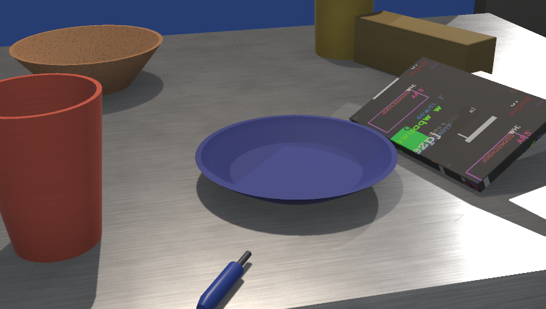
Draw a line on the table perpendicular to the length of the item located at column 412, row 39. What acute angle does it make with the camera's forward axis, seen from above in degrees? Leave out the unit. 53
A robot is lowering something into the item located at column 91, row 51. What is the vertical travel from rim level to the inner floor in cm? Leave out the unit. 4
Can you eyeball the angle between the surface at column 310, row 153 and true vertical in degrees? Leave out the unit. 90
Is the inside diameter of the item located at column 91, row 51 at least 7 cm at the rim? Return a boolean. true
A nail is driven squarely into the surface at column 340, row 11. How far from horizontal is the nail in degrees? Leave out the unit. 0
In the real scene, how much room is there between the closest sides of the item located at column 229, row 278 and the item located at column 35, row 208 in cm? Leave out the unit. 9
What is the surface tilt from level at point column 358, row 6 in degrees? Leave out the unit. 90
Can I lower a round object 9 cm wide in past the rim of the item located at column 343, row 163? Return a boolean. true
